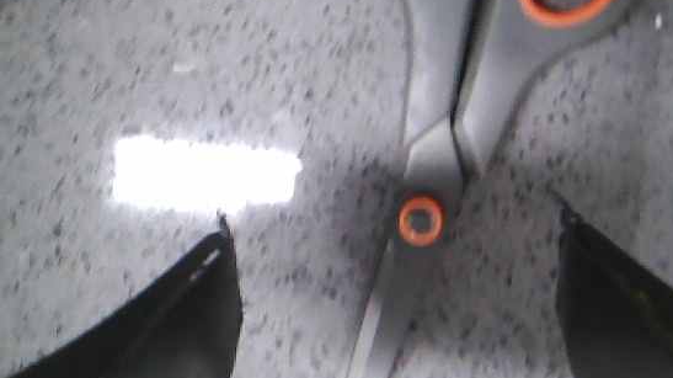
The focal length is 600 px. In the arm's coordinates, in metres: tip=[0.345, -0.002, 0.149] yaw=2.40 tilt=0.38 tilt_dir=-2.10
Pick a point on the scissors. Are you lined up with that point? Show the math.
Scissors: pixel (465, 86)
Spot straight below the gripper: (411, 238)
Error right in the picture ≈ 0.014 m
Error up in the picture ≈ 0.036 m
Picture right, in the arm's axes = (cos(yaw), sin(yaw)) = (cos(2.40), sin(2.40)) = (-0.737, 0.675)
Picture up, in the arm's axes = (-sin(yaw), cos(yaw)) = (-0.675, -0.737)
Move = error right × picture right + error up × picture up = 0.014 × (-0.737, 0.675) + 0.036 × (-0.675, -0.737) = (-0.035, -0.017) m
Target = tip + move = (0.345, -0.002) + (-0.035, -0.017) = (0.310, -0.019) m
Length of the move = √((-0.035)² + (-0.017)²) = 0.039 m
Lined up (within 0.02 m)? 0.039 ≥ 0.02, so no
